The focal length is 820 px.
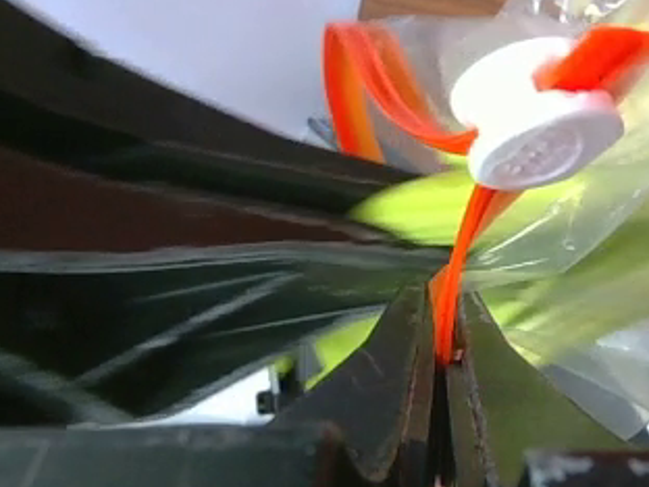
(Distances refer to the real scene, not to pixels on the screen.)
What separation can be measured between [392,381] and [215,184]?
70mm

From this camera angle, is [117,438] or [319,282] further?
[319,282]

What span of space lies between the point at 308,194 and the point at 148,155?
3.0 cm

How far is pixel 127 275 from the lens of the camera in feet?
0.511

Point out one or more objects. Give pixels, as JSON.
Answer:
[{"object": "zipper", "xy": [454, 254]}]

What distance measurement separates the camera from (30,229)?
0.130 m

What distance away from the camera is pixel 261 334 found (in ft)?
0.574

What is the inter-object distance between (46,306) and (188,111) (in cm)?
4.2

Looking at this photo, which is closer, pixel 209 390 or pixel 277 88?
pixel 209 390

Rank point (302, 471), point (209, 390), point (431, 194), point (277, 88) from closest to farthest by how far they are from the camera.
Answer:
1. point (302, 471)
2. point (431, 194)
3. point (209, 390)
4. point (277, 88)

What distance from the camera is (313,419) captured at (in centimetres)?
8.5

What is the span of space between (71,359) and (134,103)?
4.7 centimetres

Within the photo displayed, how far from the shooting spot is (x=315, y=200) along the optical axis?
16.0 cm

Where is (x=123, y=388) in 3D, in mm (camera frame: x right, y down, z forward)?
(-38, 28, 167)

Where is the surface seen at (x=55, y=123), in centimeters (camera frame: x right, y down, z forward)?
(-4.3, -2.0, 14.0)

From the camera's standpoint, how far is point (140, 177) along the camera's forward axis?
14.8 centimetres

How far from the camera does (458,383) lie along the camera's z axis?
3.75 inches

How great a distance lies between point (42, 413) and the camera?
160mm
